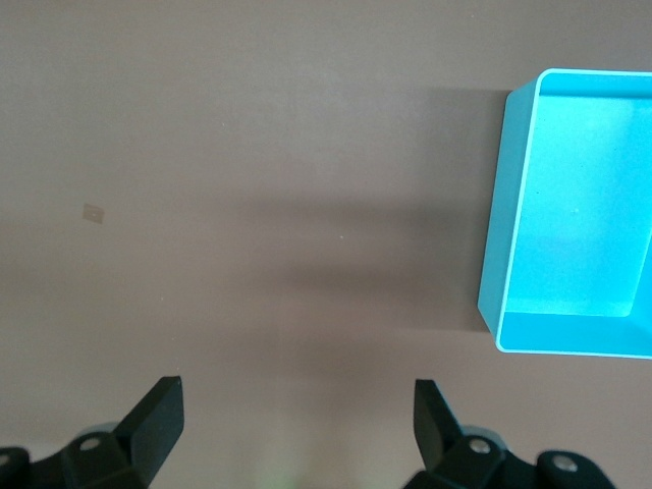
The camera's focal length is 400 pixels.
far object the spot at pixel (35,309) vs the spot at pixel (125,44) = The spot at pixel (35,309).
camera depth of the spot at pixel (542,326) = 529 mm.
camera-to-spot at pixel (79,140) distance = 534 mm.
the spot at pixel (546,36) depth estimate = 481 mm.
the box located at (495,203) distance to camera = 516 mm.
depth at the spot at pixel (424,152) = 520 mm.
